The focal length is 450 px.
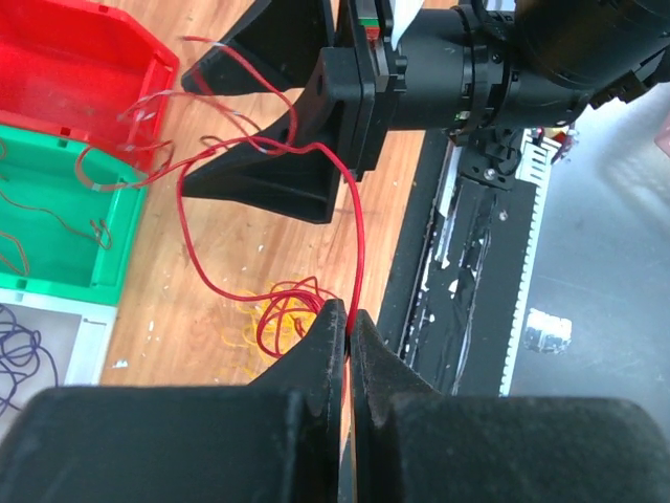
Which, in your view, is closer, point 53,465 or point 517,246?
point 53,465

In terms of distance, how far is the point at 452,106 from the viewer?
0.683 ft

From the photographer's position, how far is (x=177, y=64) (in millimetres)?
437

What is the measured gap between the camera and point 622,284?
54.6 centimetres

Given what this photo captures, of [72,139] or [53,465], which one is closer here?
[53,465]

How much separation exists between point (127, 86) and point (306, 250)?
24.0cm

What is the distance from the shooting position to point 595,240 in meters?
0.548

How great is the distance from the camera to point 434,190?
0.518 m

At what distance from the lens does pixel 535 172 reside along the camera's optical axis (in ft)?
1.786

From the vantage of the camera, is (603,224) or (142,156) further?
(603,224)

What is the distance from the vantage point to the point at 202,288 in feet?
1.445

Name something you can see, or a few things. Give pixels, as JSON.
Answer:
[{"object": "thin red cable", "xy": [359, 241]}]

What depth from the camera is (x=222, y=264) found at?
0.448 m

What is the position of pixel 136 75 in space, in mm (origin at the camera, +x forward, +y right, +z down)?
(455, -197, -174)

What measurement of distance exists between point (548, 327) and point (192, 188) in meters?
0.444

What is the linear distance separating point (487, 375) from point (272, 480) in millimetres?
502

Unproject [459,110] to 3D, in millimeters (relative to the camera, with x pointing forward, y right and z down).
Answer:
(211, 58, -66)

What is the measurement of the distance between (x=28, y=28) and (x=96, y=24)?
7.2cm
